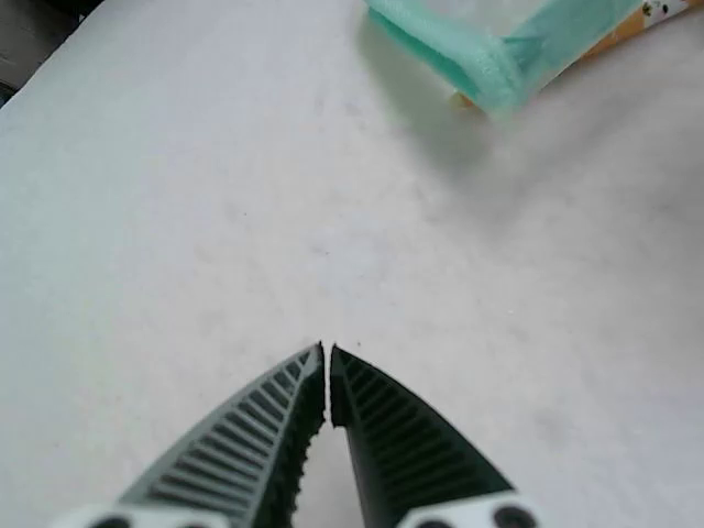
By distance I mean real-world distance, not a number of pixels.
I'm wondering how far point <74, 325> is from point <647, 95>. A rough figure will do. About 0.29 m.
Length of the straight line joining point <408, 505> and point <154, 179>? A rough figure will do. About 0.26 m.
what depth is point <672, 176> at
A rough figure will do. About 0.15 m.
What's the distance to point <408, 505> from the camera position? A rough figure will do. About 0.08 m.
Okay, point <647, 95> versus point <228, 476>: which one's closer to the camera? Point <228, 476>.
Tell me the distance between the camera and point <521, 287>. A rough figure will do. About 0.15 m.
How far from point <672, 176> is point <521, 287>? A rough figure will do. About 0.05 m.
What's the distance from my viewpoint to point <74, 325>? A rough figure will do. About 0.28 m.
